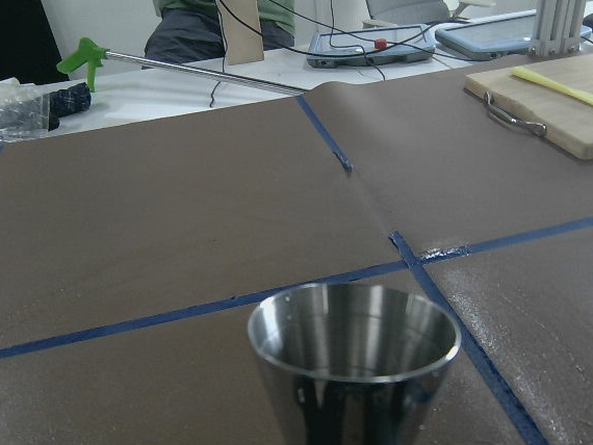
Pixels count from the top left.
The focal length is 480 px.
* **the spot at (241, 364) z-depth:** 296 mm.
* **direct distance the spot at (246, 414)–the spot at (487, 80):** 530 mm.
* **more distant of the spot at (546, 79) / the spot at (45, 398):** The spot at (546, 79).
* **the spot at (197, 145) camera depth:** 581 mm.
* **the spot at (45, 398) / the spot at (548, 120) distance:** 512 mm.
